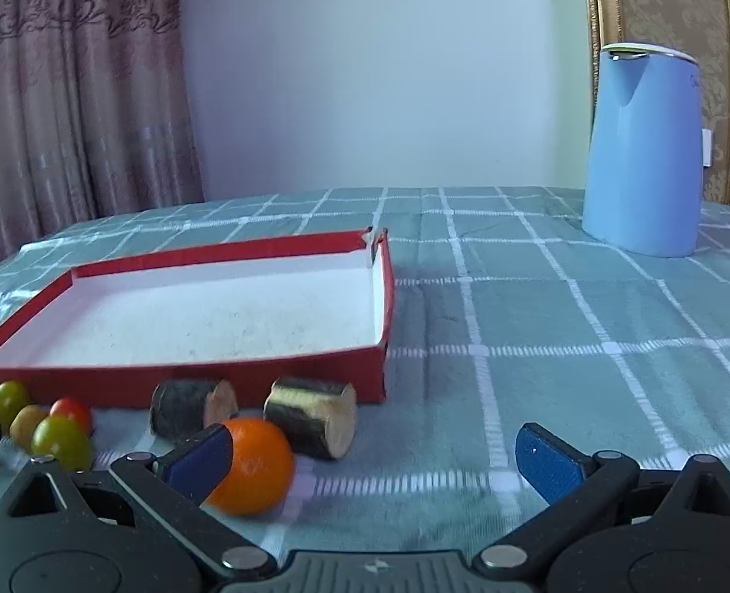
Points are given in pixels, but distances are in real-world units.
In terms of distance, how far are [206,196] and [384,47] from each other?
81.5cm

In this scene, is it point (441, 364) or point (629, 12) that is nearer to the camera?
point (441, 364)

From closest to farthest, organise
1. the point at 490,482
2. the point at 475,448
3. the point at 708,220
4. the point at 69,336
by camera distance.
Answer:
1. the point at 490,482
2. the point at 475,448
3. the point at 69,336
4. the point at 708,220

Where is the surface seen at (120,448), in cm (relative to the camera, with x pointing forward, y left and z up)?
(20.9, 13.8, -8.3)

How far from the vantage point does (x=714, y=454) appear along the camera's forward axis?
0.163 meters

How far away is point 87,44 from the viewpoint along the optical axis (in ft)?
2.941

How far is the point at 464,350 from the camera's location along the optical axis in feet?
0.905

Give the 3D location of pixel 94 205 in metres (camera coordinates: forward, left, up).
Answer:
(1.086, 0.783, 0.273)

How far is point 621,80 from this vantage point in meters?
0.377

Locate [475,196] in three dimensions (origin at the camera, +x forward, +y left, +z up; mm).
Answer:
(648, -167, 154)

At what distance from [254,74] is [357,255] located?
113.2 centimetres

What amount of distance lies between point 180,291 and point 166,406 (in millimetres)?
216

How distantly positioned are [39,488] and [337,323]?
10.03 inches

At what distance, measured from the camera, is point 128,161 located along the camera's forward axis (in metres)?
1.205

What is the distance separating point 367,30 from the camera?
3.532 feet

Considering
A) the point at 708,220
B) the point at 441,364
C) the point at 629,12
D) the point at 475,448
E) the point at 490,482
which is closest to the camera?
the point at 490,482

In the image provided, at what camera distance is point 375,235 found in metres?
0.396

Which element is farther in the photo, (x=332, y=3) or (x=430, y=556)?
(x=332, y=3)

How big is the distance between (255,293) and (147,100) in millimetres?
1244

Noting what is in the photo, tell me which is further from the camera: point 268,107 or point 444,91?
point 268,107

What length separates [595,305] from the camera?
317 millimetres

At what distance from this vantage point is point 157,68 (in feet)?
4.049

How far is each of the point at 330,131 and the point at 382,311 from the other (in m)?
1.095
